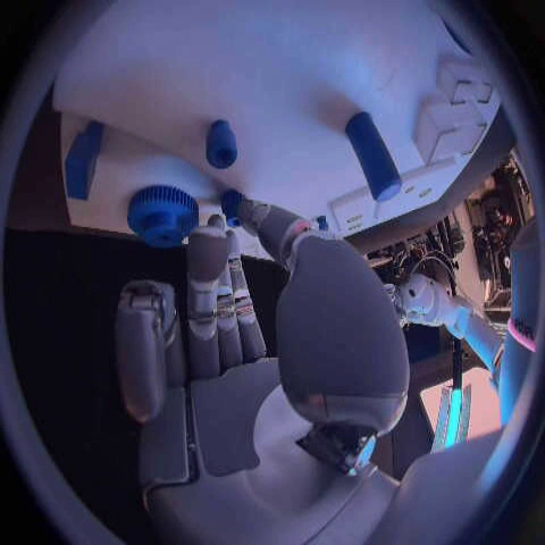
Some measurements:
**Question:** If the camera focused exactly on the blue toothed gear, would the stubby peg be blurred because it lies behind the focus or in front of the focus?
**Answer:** in front of the focus

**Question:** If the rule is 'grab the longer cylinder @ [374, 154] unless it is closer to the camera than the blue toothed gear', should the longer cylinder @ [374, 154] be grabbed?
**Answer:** no

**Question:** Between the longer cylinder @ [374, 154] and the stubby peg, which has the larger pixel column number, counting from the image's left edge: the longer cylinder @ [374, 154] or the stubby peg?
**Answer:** the longer cylinder

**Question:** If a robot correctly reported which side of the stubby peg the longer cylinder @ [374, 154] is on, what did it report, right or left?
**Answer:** right

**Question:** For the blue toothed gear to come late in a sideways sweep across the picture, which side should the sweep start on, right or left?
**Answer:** right

